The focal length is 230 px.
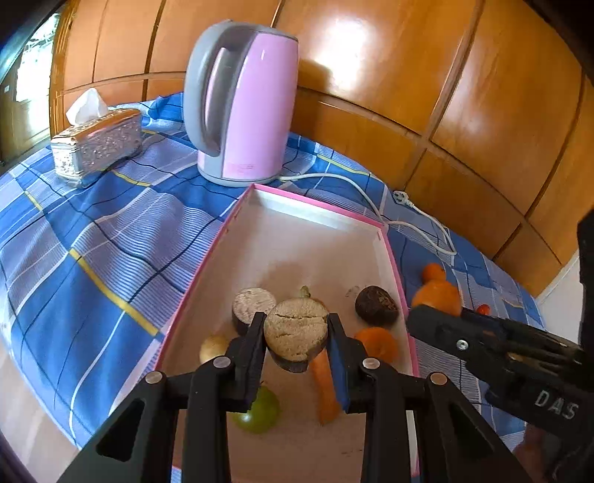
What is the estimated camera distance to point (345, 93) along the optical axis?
1.213ft

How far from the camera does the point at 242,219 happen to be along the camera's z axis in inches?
10.00

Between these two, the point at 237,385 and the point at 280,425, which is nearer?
the point at 237,385

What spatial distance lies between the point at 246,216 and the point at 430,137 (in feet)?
1.38

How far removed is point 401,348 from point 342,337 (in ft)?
0.41

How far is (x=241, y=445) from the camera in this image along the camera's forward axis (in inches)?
4.30

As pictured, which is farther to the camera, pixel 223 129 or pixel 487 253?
pixel 487 253

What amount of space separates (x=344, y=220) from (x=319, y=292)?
11.8 centimetres

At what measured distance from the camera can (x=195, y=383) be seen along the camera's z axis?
63 millimetres

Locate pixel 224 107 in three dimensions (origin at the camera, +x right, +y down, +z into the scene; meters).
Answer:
(-0.089, -0.189, 0.229)

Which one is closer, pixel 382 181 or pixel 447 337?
pixel 447 337

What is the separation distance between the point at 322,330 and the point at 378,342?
3.34 inches

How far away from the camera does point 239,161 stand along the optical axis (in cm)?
28.9

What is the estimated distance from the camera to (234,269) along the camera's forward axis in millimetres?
210

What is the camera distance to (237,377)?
7.2 centimetres

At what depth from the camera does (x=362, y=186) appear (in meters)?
0.44

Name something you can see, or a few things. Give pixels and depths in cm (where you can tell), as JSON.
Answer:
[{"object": "dark round fruit", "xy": [376, 305], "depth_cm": 20.1}, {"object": "pink-rimmed white tray", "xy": [312, 214], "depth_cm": 29.6}, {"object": "cut chunk", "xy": [297, 334], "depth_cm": 9.9}, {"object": "silver tissue box", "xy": [97, 145]}, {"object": "pink kettle", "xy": [247, 104], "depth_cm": 23.4}, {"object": "carrot", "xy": [327, 394], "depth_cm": 13.9}]

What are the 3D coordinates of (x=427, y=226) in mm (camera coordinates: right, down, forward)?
(263, -65, 397)
